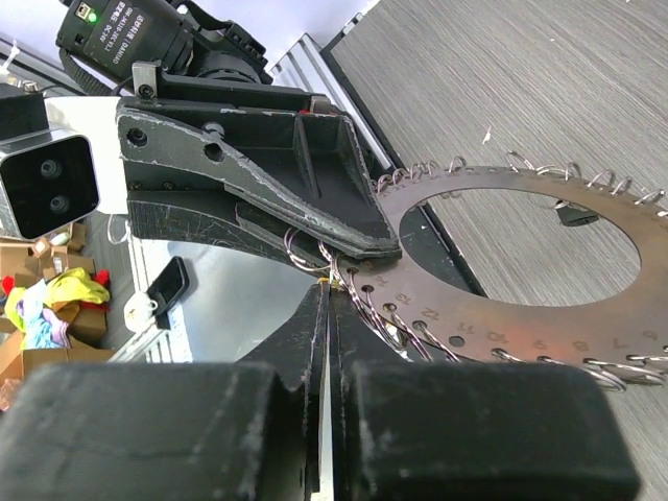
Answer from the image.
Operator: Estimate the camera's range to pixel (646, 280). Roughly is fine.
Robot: Roughly 14 cm
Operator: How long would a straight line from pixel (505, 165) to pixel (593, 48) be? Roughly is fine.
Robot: Roughly 15 cm
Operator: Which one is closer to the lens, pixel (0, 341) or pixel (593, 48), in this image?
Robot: Pixel (593, 48)
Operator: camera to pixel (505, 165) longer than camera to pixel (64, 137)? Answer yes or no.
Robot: Yes
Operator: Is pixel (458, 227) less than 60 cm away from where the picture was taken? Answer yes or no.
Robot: Yes
